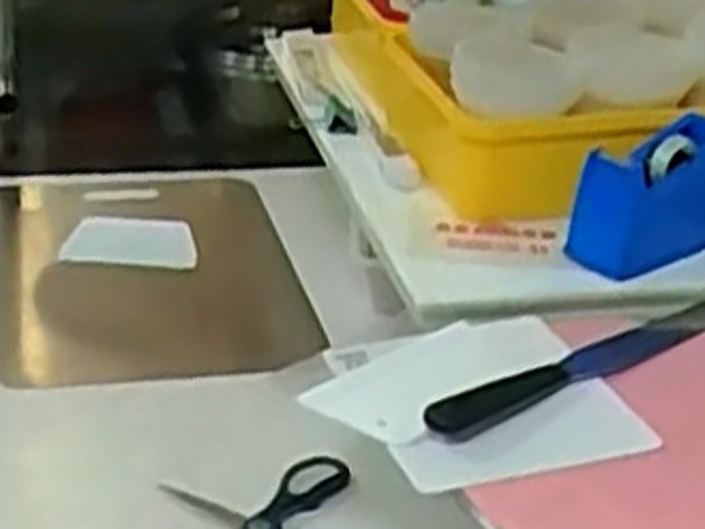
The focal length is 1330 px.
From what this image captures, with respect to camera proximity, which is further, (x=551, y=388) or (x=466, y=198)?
(x=466, y=198)

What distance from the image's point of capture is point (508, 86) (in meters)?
1.090

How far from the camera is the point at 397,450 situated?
802 millimetres

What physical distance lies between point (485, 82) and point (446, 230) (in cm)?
12.9

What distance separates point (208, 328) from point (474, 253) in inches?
12.17

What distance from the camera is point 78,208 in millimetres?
1419

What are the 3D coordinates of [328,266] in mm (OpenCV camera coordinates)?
(-22, 2, 1250)

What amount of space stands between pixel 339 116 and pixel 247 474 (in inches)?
15.45

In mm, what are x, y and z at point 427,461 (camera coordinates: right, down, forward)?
(44, 117, 798)

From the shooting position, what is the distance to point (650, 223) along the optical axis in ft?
3.234

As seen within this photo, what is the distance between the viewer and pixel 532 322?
0.942 metres

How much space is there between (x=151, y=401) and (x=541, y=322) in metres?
0.322

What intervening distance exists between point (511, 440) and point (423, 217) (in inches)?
11.08

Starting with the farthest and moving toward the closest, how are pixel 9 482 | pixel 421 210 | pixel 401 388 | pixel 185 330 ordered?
pixel 185 330 → pixel 421 210 → pixel 9 482 → pixel 401 388

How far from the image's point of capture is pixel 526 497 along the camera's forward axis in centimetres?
78.7

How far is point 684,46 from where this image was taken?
1.147 meters

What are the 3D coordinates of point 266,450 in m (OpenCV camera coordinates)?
(-0.064, 0.139, 0.987)

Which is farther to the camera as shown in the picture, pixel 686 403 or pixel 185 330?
pixel 185 330

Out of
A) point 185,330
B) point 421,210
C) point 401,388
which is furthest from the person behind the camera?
point 185,330

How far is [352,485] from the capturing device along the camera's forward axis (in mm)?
985

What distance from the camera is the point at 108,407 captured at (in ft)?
3.417

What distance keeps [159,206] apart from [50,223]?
134 mm

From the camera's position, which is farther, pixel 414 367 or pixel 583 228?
pixel 583 228
